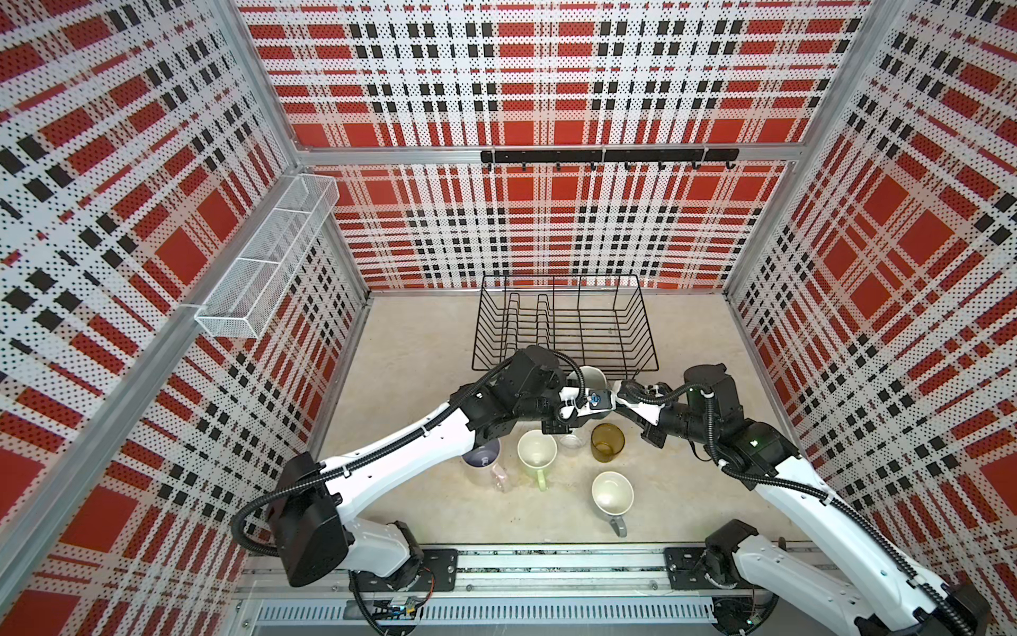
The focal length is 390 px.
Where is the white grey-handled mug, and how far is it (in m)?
(613, 493), 0.851 m
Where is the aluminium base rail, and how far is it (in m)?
(500, 588), 0.746 m
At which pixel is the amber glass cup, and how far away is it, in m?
(607, 441), 0.901 m
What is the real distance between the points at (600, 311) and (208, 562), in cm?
103.7
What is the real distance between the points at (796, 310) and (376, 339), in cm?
113.5
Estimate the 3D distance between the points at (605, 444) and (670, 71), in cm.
81.4
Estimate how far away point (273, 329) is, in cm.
85.3
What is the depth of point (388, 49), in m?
0.763
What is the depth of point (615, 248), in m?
1.181
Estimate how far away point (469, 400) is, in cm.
54.5
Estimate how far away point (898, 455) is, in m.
0.709
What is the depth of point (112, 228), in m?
0.532
